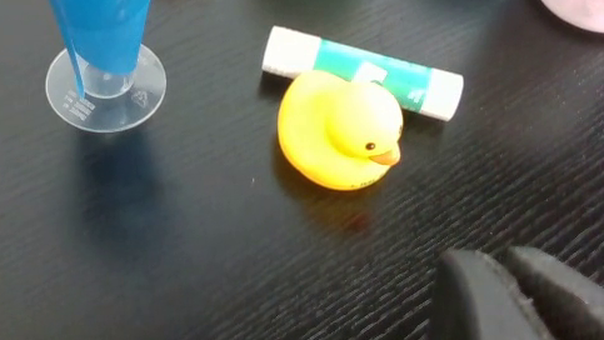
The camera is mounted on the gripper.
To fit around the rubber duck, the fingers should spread 5.1 centimetres.
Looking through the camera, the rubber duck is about 29.2 centimetres away.
